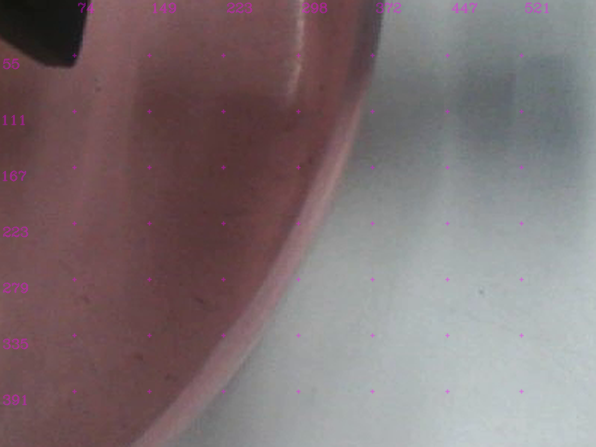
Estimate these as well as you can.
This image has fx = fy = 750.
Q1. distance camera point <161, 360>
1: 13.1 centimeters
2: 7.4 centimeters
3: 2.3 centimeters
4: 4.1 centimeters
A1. 1

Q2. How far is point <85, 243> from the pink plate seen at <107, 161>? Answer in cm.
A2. 1.5 centimeters.

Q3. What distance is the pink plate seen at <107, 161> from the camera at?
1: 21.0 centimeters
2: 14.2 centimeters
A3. 2

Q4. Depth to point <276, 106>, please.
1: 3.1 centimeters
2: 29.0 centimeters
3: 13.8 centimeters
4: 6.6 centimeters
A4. 3

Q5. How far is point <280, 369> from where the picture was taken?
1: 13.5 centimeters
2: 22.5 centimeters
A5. 1

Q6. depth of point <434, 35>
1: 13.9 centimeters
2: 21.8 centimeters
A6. 1

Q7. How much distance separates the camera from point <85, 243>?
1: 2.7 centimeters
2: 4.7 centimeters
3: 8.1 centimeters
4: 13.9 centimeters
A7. 4

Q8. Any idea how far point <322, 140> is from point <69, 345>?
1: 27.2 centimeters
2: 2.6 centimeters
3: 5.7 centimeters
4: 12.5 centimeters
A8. 3

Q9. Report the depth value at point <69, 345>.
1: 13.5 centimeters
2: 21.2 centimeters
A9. 1

